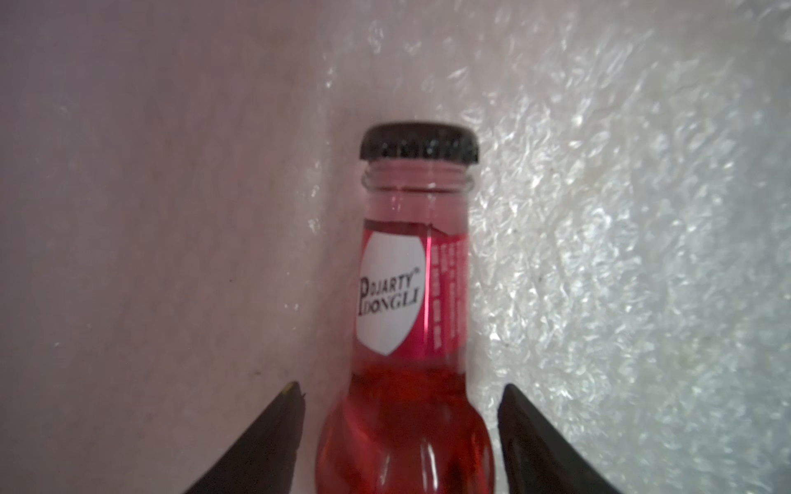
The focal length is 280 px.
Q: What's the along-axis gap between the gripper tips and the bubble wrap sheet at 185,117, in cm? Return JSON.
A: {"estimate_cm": 3.7}
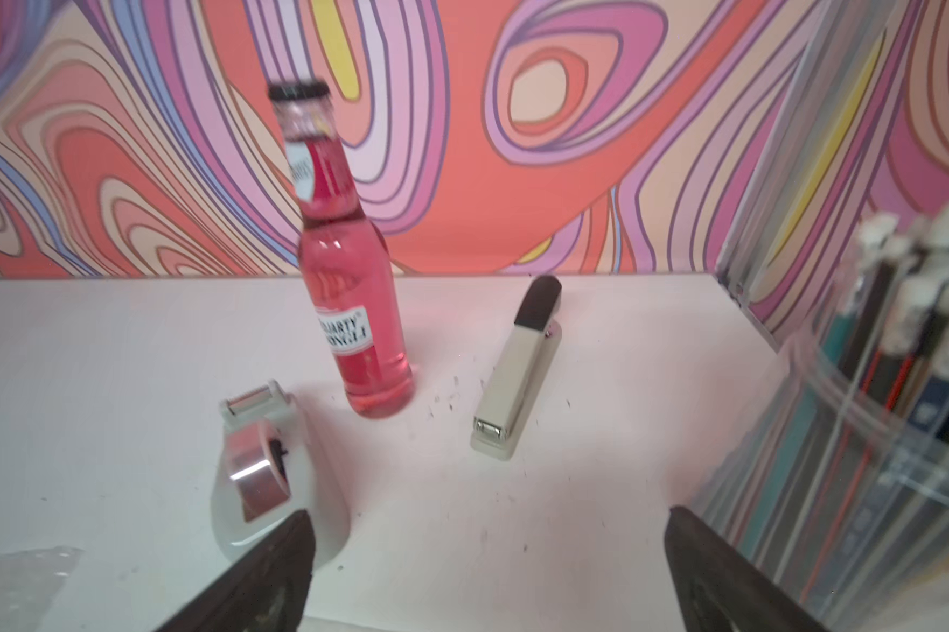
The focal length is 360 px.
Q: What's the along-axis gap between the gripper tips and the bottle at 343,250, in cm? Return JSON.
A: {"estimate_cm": 14.4}
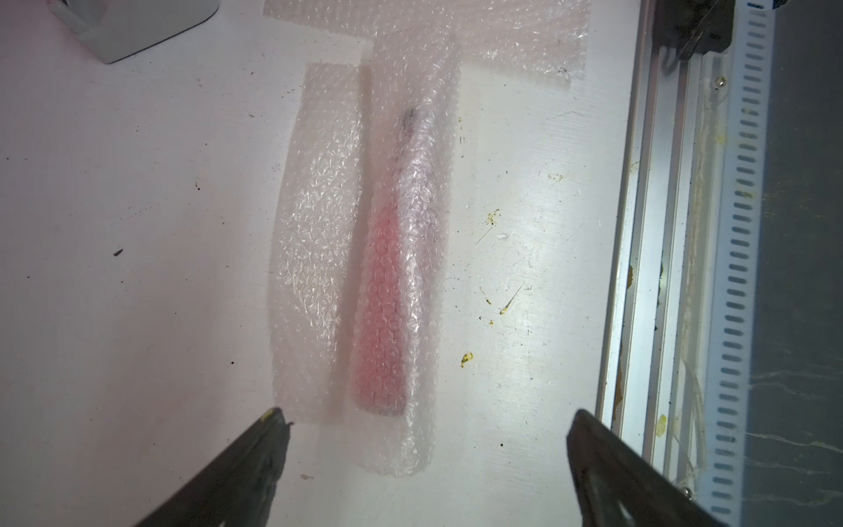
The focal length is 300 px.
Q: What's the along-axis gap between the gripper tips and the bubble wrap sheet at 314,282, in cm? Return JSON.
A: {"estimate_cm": 15.7}
